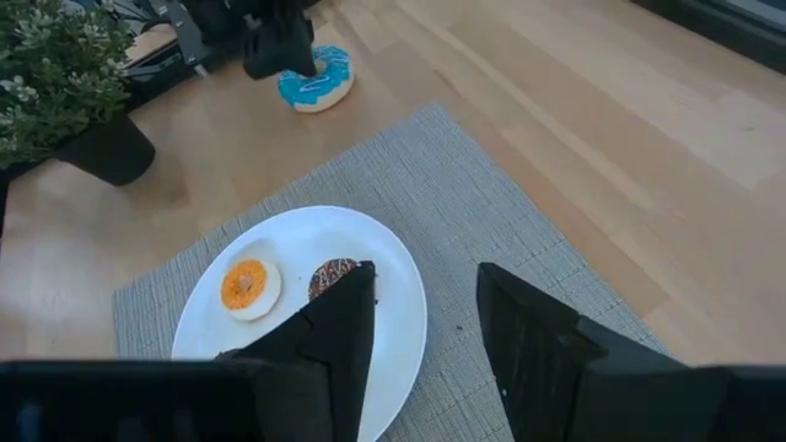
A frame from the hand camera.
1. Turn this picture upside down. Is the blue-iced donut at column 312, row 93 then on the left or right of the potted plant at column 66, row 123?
Left.
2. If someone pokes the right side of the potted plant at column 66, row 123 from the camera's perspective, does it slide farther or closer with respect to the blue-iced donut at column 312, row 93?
Farther.
